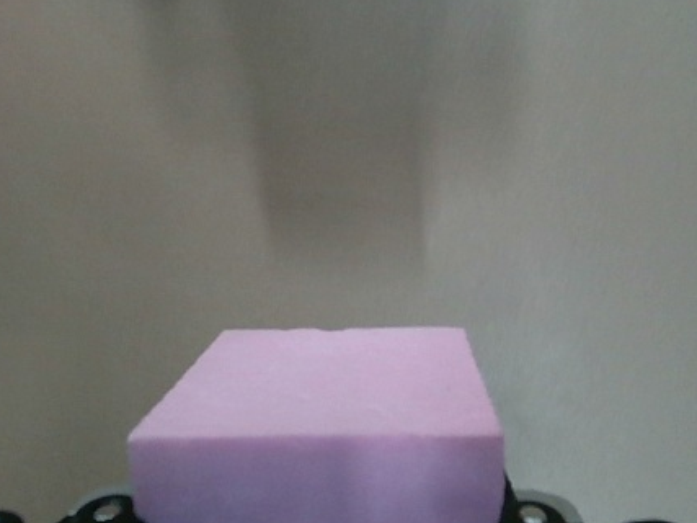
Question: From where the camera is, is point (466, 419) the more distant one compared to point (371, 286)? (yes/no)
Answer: No.

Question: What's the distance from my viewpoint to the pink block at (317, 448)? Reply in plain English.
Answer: It's about 4.4 inches away.

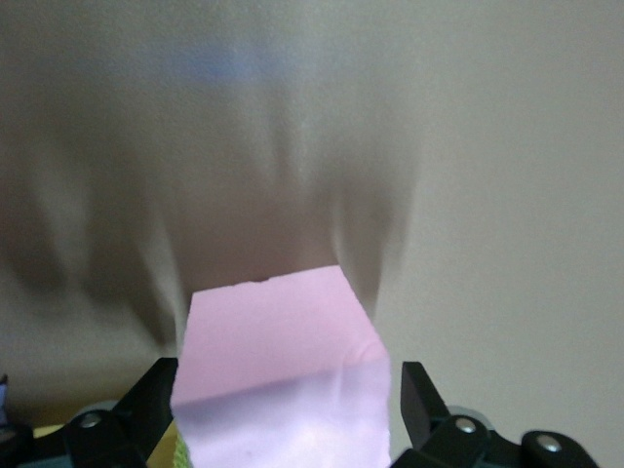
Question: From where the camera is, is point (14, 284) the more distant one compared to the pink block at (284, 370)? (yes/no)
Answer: Yes.

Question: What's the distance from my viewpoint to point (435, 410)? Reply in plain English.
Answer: It's about 4.5 inches away.

